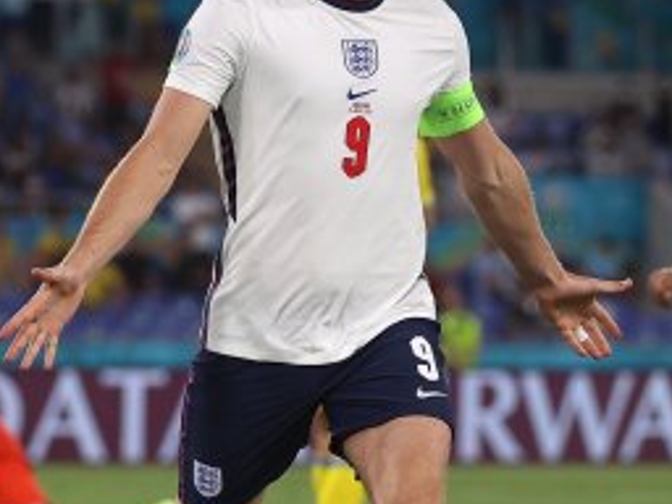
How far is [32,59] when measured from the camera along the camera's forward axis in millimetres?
37203

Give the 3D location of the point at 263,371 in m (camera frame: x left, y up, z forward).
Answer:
(0.18, -0.29, 8.45)

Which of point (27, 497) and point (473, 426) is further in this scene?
point (473, 426)

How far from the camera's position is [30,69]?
121ft

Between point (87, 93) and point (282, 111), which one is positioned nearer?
point (282, 111)

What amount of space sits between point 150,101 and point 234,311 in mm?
28384

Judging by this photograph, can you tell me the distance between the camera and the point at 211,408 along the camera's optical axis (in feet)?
27.9

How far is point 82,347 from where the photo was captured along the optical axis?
32812 mm

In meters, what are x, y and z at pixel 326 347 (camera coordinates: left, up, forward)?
(0.02, -0.23, 8.41)

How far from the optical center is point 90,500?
25630 mm

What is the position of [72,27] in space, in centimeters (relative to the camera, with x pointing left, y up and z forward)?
(287, 244, 3747)

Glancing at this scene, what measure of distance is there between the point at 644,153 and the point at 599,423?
6.02 metres

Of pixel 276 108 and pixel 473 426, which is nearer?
pixel 276 108

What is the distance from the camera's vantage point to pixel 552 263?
28.8 ft

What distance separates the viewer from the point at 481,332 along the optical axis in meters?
35.0

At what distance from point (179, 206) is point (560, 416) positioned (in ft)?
16.1

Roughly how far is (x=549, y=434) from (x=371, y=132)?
24383 mm

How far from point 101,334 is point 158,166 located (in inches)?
990

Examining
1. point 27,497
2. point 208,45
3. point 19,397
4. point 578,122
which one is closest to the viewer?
point 208,45

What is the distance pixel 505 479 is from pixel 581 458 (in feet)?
9.82

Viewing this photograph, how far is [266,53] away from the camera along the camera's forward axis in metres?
8.40

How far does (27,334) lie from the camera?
762 centimetres

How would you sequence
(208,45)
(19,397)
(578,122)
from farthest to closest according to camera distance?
1. (578,122)
2. (19,397)
3. (208,45)
